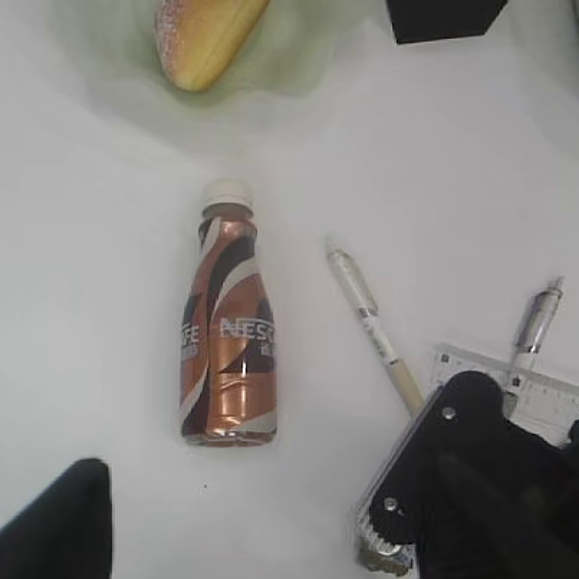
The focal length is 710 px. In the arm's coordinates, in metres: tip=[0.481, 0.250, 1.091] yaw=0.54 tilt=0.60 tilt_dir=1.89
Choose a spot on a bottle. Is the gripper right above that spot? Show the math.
Bottle: at (229, 405)
Going straight down, the gripper lands at: (182, 484)
Error right in the picture ≈ 0.022 m
Error up in the picture ≈ 0.043 m
Picture right, in the arm's axes = (cos(yaw), sin(yaw)) = (cos(0.54), sin(0.54)) = (0.858, 0.514)
Picture up, in the arm's axes = (-sin(yaw), cos(yaw)) = (-0.514, 0.858)
Move = error right × picture right + error up × picture up = 0.022 × (0.858, 0.514) + 0.043 × (-0.514, 0.858) = (-0.003, 0.048) m
Target = tip + move = (0.481, 0.250) + (-0.003, 0.048) = (0.478, 0.298) m
Length of the move = √((-0.003)² + 0.048²) = 0.048 m
Lined up (within 0.02 m)? 0.048 ≥ 0.02, so no
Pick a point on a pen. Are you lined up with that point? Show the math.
Pen: at (359, 298)
Going straight down, the gripper lands at: (182, 484)
Error right in the picture ≈ 0.113 m
Error up in the picture ≈ 0.121 m
Picture right, in the arm's axes = (cos(yaw), sin(yaw)) = (cos(0.54), sin(0.54)) = (0.858, 0.514)
Picture up, in the arm's axes = (-sin(yaw), cos(yaw)) = (-0.514, 0.858)
Move = error right × picture right + error up × picture up = 0.113 × (0.858, 0.514) + 0.121 × (-0.514, 0.858) = (0.035, 0.162) m
Target = tip + move = (0.481, 0.250) + (0.035, 0.162) = (0.516, 0.412) m
Length of the move = √(0.035² + 0.162²) = 0.166 m
Lined up (within 0.02 m)? 0.166 ≥ 0.02, so no
